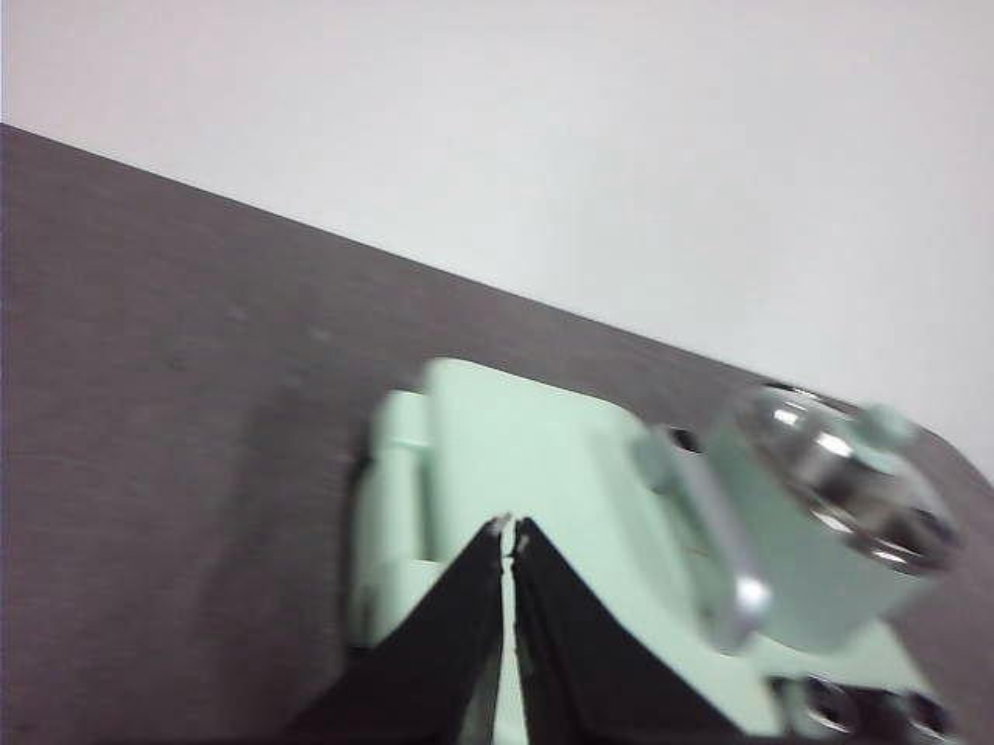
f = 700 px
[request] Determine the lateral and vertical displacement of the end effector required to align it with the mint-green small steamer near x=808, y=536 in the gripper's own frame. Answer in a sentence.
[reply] In the end effector's frame, pointing the fingers straight at the mint-green small steamer near x=808, y=536 calls for a shift of 16.4 centimeters to the right and 15.0 centimeters down.
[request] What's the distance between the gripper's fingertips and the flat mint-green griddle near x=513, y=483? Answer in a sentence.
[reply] The gap from the gripper tips to the flat mint-green griddle near x=513, y=483 is around 25.3 centimeters.
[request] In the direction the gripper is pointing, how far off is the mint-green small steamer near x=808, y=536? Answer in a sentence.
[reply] The axial distance from the jaws to the mint-green small steamer near x=808, y=536 is 22.9 centimeters.
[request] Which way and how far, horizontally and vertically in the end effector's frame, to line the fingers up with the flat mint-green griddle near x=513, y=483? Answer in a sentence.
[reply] Aligning the claw with the flat mint-green griddle near x=513, y=483 in the gripper's own frame takes 0.1 centimeters to the right and 11.6 centimeters down.
